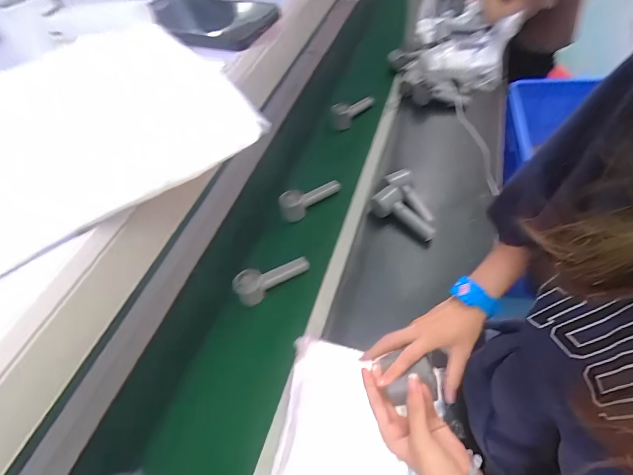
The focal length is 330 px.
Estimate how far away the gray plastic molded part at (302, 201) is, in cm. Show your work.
Endpoints: (277, 202), (341, 187)
Actual size ≈ 16.2 cm
Size in pixels = √((341 - 277)² + (202 - 187)²) = 66 px
Depth = focal length × actual size / size in pixels = 330 × 16.2 / 66 = 81.0 cm
